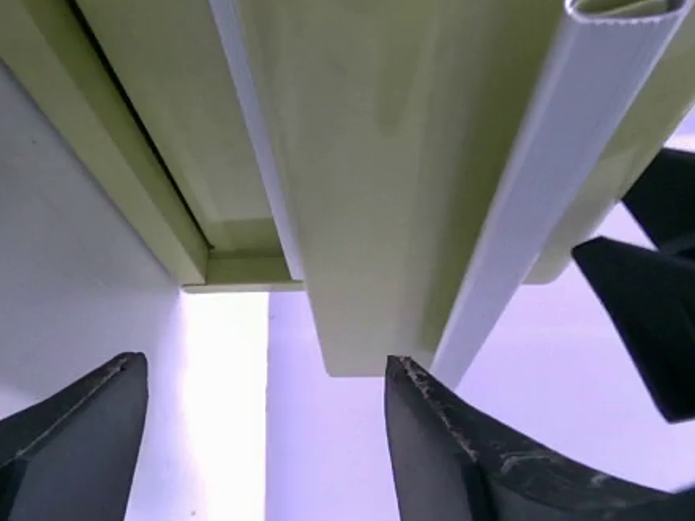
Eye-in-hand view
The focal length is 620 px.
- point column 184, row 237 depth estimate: 11 in
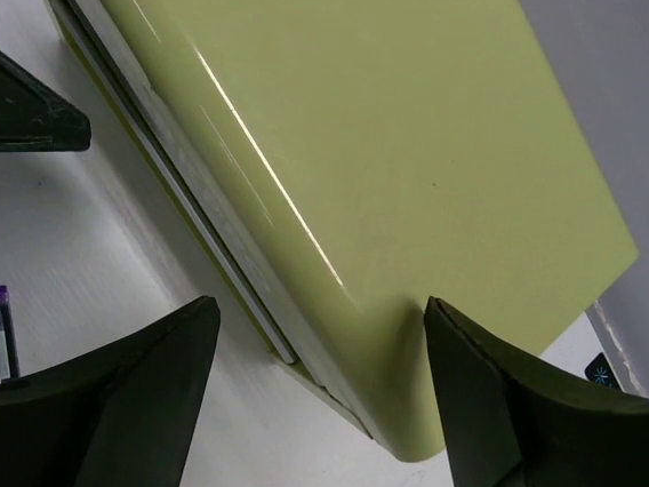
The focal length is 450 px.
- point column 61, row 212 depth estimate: 12 in
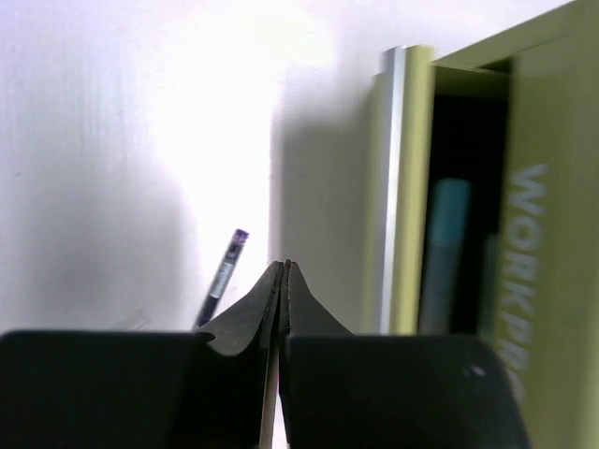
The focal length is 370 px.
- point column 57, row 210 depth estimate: 10 in
